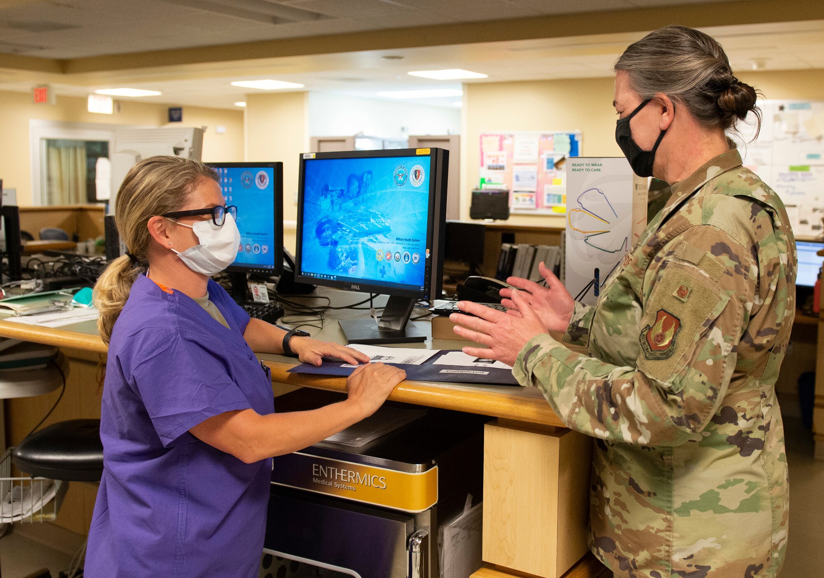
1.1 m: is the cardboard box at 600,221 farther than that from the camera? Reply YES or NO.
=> YES.
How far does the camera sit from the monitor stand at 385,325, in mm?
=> About 2645 mm.
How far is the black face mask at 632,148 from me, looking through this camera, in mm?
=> About 2068 mm.
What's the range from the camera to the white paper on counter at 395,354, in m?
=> About 2.402 m.
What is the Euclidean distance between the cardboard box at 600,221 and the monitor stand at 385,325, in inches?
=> About 22.9 in.
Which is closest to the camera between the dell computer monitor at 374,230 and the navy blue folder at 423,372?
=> The navy blue folder.
